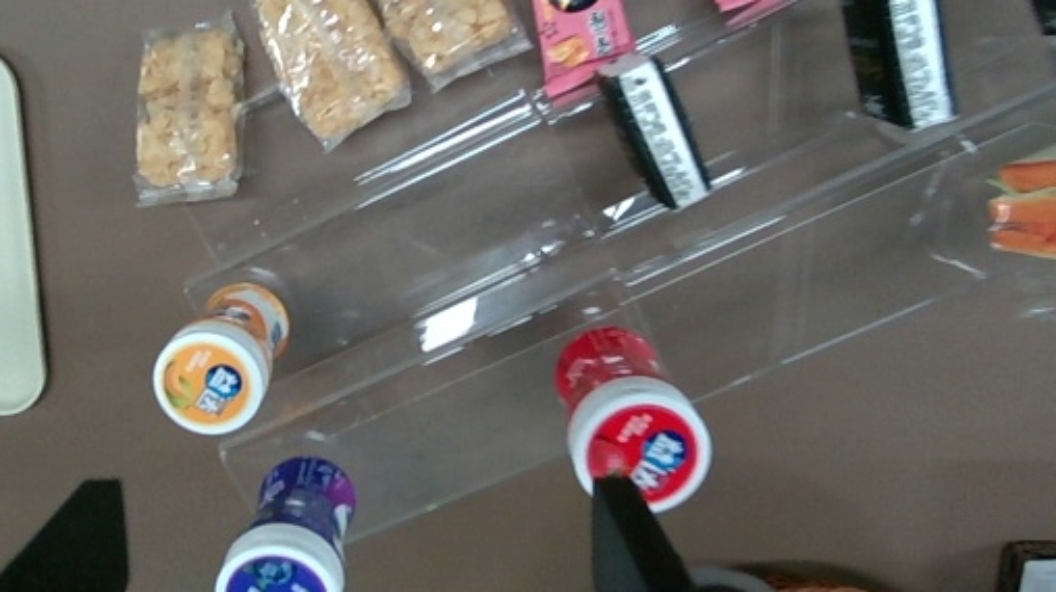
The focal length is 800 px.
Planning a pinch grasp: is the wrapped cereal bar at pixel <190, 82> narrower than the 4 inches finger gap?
yes
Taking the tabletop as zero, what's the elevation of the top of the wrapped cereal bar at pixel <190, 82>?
2.4 inches
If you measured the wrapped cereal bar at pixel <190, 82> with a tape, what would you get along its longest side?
4.3 inches
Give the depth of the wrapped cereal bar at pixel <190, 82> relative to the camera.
19.5 inches
